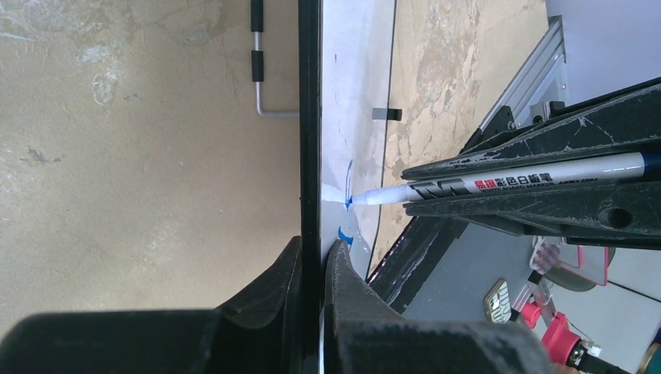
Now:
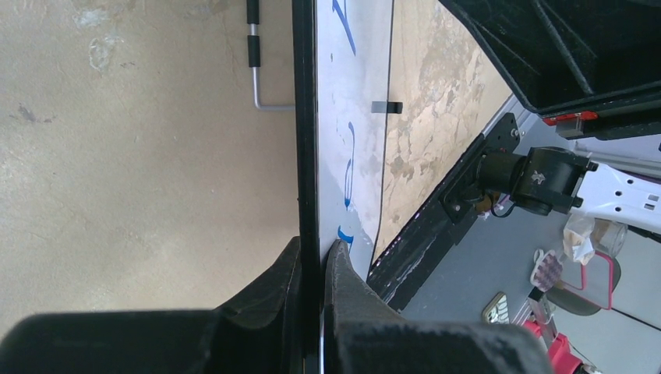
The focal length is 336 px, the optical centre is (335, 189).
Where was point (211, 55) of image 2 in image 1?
[212, 79]
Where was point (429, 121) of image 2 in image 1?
[427, 122]
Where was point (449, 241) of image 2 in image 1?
[450, 236]
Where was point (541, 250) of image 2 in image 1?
[539, 236]
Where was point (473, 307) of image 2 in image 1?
[475, 295]
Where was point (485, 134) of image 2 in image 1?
[482, 129]
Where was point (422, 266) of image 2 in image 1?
[425, 261]
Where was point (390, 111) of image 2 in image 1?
[390, 117]
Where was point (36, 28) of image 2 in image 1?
[39, 71]
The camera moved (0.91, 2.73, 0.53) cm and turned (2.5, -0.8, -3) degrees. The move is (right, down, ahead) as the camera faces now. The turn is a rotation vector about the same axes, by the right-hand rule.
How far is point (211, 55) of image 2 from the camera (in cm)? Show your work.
Same point in image 1: (212, 79)
Lens distortion: small
With the camera's turn undone = (212, 79) rotated by (-2.5, 0.8, 3) degrees = (224, 89)
Disparity in y = 89 - 55 = 34 px
Pixels from centre = 89 - 189 = -100 px
Depth = (focal length * move down - pixels from centre * move ahead) / disparity = (336 * 2.73 - (-100) * 0.53) / 34 = (917.28 - (-53)) / 34 = 970.28 / 34 = 28.5 cm
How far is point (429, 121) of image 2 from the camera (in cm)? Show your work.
Same point in image 1: (427, 122)
Lens distortion: small
With the camera's turn undone = (427, 122) rotated by (-2.5, 0.8, 3) degrees = (434, 142)
Disparity in y = 142 - 121 = 21 px
Pixels from centre = 142 - 189 = -47 px
Depth = (focal length * move down - pixels from centre * move ahead) / disparity = (336 * 2.73 - (-47) * 0.53) / 21 = (917.28 - (-24.91)) / 21 = 942.19 / 21 = 44.9 cm
